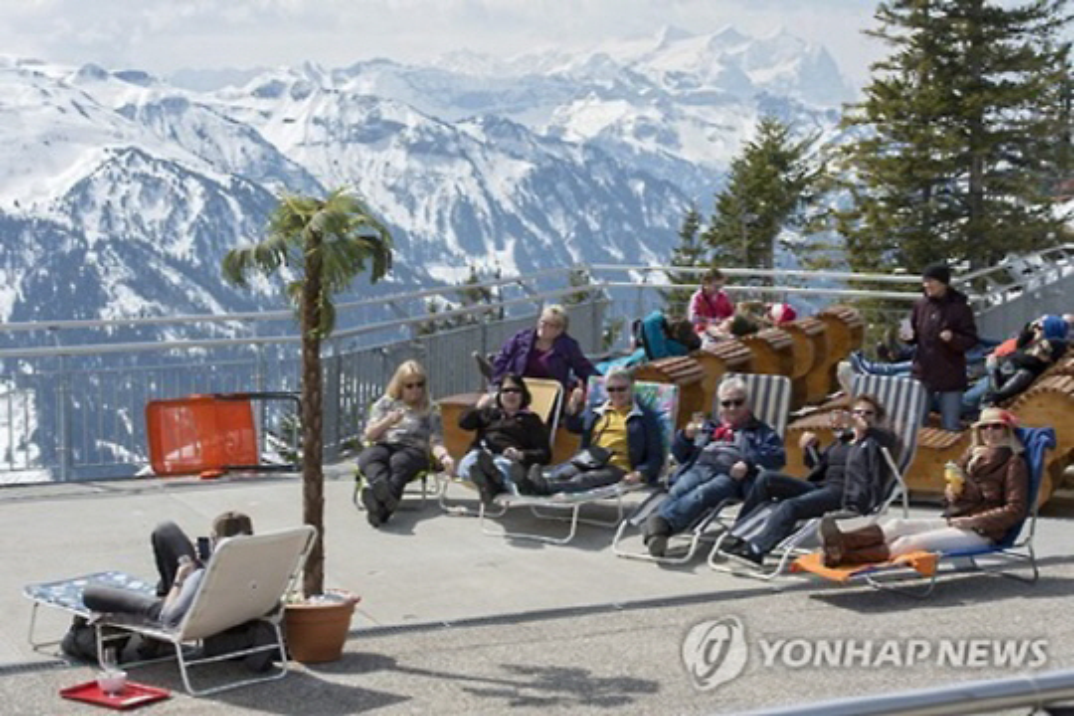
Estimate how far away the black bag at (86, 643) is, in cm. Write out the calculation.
Opposite edges: (63, 637), (123, 658)
Real size ≈ 28.8 cm
Apparent size = √((123 − 63)² + (658 − 637)²) = 64 px
Focal length ≈ 1880 px
Depth = focal length × real size / apparent size = 1880 × 28.8 / 64 = 846.0 cm
